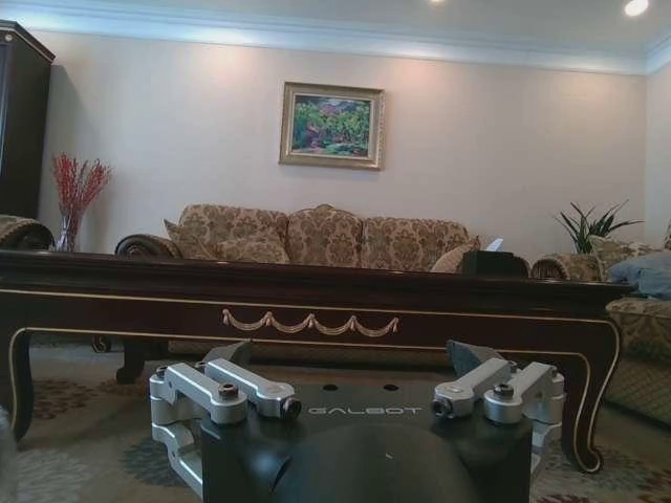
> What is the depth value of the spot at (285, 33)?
Roughly 3.26 meters
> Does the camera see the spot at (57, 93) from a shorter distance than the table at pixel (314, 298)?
No
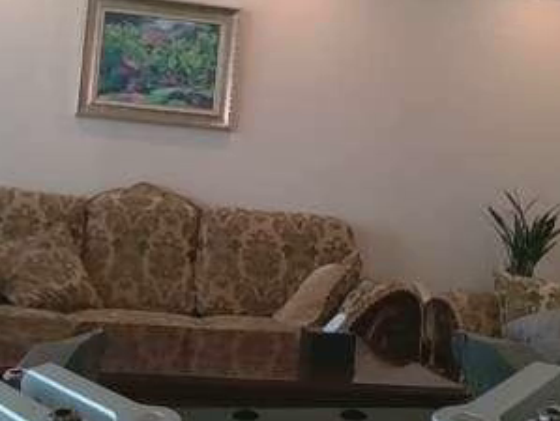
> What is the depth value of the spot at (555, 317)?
Roughly 2.41 meters
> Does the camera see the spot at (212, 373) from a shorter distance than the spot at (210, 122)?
Yes
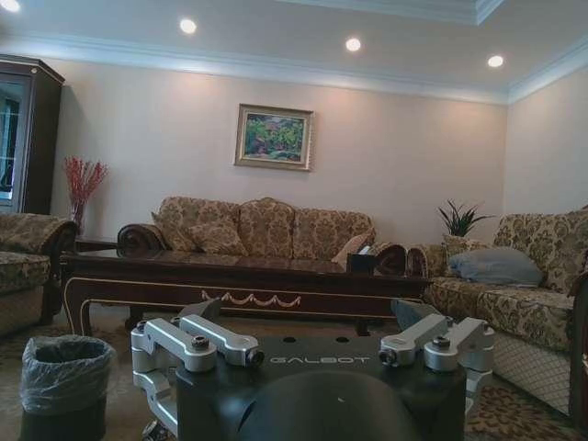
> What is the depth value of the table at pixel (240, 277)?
Roughly 1.65 meters
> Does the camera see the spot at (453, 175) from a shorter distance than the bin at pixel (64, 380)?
No
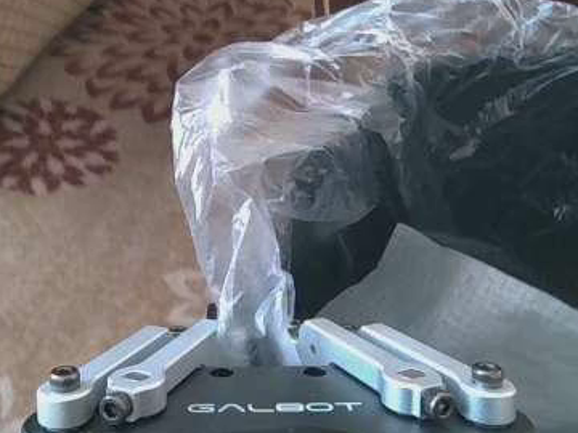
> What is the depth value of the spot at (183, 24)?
Roughly 1.22 meters
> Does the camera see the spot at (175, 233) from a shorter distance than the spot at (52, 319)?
No
